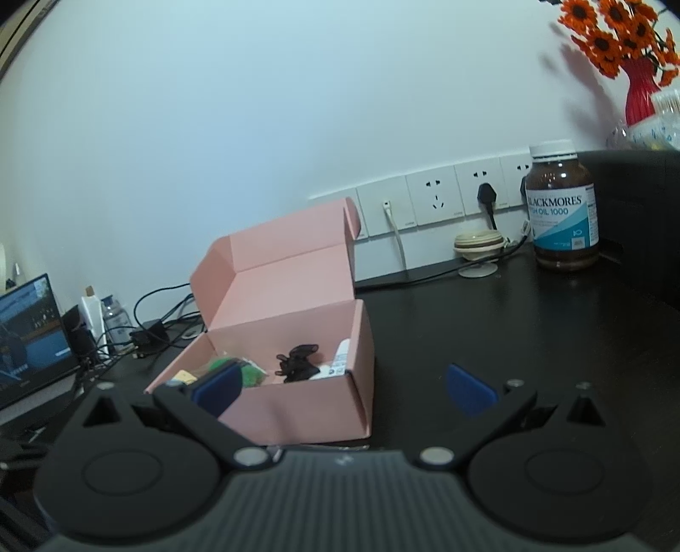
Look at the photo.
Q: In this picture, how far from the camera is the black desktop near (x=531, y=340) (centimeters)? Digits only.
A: 23.7
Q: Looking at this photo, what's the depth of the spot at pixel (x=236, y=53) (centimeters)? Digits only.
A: 46.0
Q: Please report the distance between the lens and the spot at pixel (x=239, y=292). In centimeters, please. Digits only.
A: 36.3
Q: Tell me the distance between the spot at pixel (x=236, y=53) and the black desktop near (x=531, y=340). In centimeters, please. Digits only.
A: 66.5
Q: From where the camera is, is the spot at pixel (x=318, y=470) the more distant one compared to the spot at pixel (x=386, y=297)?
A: no
